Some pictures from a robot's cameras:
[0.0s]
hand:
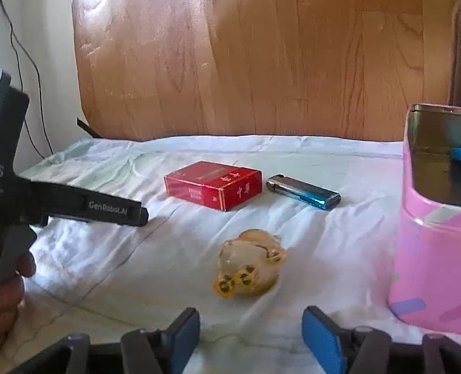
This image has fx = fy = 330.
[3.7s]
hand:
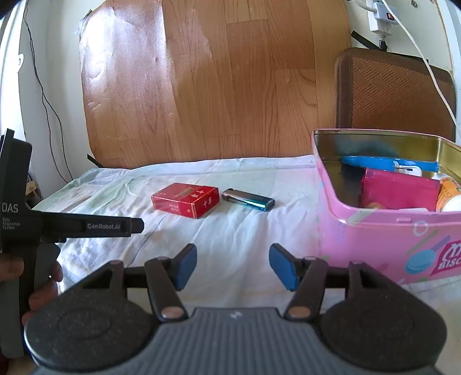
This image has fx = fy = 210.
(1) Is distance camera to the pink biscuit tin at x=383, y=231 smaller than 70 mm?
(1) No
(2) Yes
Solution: 1
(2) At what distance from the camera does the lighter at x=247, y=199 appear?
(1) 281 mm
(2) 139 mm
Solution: 1
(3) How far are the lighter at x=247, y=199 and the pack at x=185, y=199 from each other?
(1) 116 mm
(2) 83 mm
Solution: 2
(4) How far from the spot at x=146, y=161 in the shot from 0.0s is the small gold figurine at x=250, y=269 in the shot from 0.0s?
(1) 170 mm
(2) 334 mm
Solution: 2
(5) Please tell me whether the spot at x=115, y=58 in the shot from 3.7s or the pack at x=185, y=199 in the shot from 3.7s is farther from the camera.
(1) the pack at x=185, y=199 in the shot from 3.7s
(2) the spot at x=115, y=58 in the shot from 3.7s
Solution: 2
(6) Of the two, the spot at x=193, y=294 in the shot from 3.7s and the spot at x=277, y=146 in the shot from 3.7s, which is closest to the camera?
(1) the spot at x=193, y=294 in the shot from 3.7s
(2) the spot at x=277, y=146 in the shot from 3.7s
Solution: 1
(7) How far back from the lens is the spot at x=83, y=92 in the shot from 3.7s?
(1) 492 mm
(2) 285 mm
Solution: 1
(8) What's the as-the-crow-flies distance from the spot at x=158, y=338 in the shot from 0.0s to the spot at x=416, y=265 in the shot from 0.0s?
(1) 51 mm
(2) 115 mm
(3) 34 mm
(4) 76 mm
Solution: 2
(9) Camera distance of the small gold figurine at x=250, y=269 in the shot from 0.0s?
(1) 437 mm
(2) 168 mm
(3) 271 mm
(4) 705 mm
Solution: 2
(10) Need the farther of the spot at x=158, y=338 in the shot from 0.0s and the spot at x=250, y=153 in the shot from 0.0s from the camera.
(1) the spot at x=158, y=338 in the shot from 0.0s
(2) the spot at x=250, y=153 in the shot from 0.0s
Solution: 2
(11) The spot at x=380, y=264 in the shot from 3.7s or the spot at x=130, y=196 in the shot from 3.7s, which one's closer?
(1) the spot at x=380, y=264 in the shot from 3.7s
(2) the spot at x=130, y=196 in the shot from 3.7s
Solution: 1
